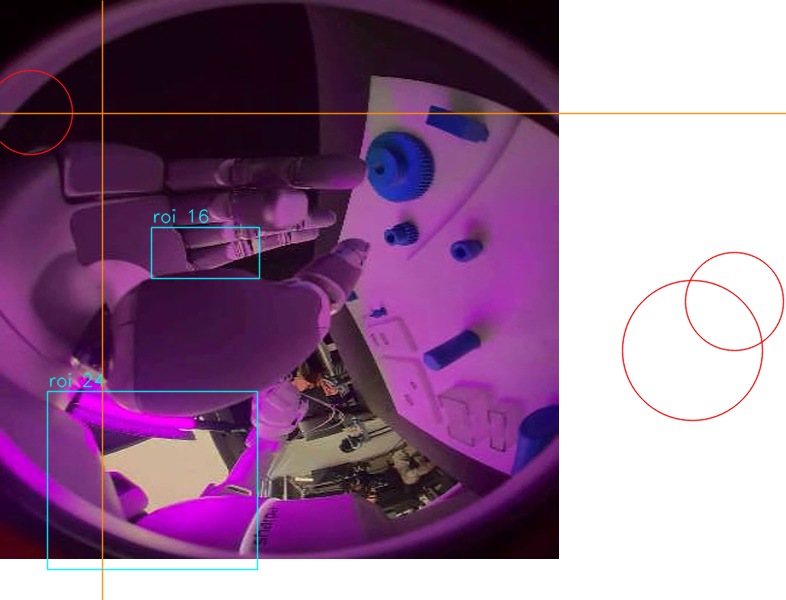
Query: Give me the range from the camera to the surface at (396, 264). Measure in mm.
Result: About 167 millimeters.
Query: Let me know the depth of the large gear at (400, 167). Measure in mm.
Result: Somewhere near 89 millimeters.
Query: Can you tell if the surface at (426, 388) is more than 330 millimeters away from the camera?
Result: No.
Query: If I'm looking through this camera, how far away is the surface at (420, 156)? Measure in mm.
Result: The depth is 75 millimeters.
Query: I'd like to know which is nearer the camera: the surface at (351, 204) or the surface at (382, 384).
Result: That would be the surface at (351, 204).
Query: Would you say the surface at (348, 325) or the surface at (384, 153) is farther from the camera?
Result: Looks like the surface at (348, 325).
